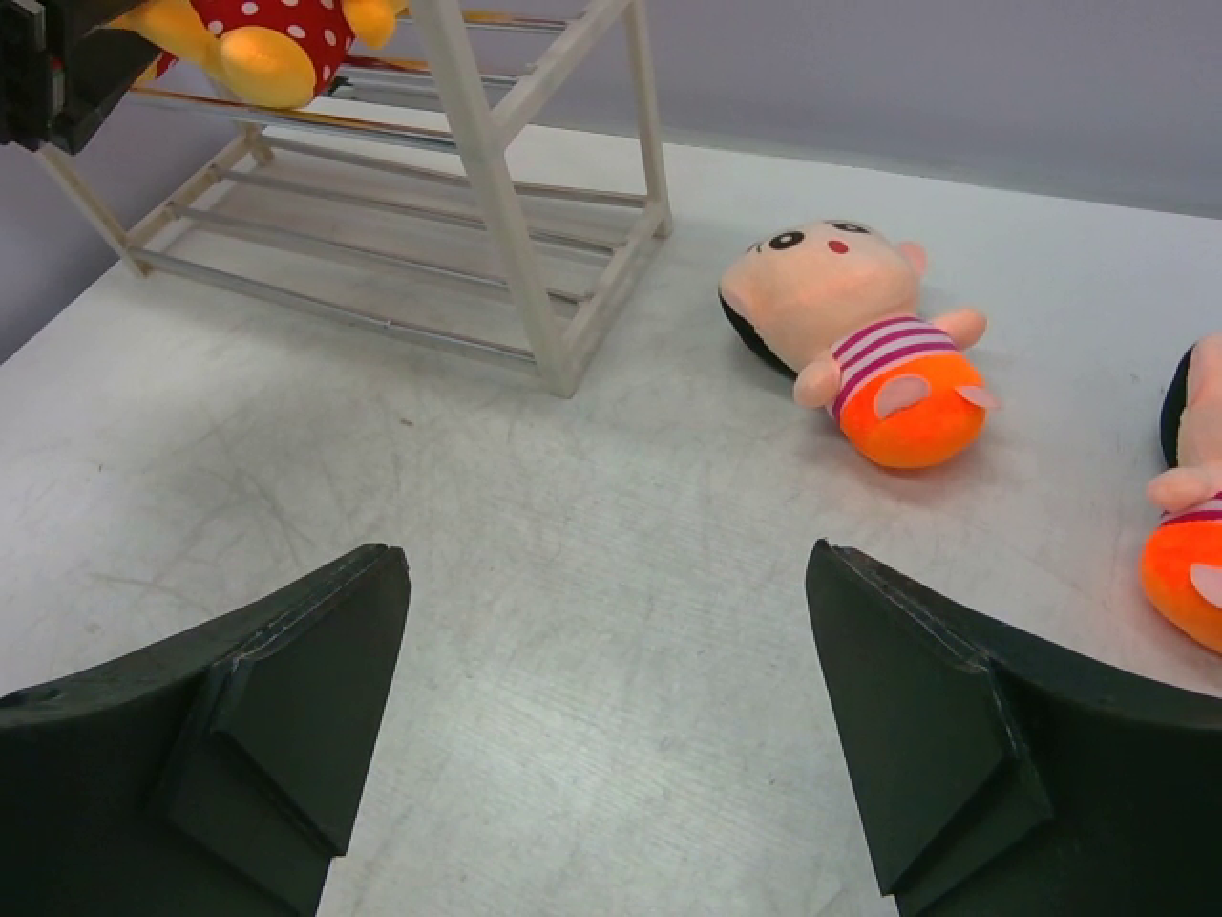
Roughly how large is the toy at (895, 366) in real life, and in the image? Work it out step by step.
True size: about 16.1 cm
Edge pixels: (779, 235), (967, 446)
Size in pixels = sqrt((967 - 779)^2 + (446 - 235)^2) = 283 px
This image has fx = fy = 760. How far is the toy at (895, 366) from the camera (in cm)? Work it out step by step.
Distance = focal length * true size / size in pixels = 760 * 16.1 / 283 = 43.2 cm
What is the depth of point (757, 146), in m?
0.675
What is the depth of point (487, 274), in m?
0.599
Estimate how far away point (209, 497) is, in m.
0.512
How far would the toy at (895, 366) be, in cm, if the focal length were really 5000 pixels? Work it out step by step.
Distance = focal length * true size / size in pixels = 5000 * 16.1 / 283 = 284.5 cm
